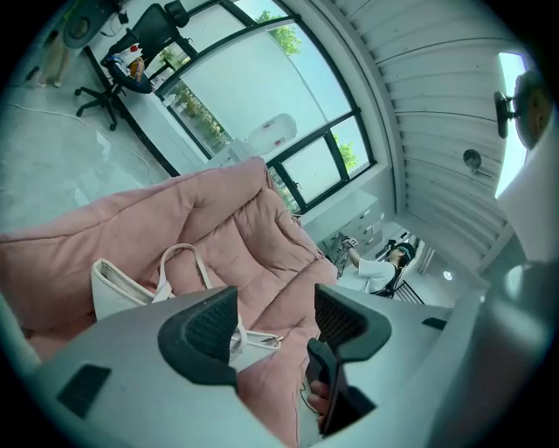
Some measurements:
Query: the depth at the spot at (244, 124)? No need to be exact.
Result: 141 centimetres from the camera.
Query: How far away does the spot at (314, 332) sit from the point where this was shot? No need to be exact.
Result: Its depth is about 36 centimetres.
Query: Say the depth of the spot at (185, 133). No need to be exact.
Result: Around 122 centimetres.
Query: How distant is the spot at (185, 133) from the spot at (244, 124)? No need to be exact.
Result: Approximately 73 centimetres.
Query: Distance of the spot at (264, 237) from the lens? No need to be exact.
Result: 47 centimetres, roughly.
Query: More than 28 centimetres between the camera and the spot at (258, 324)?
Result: yes
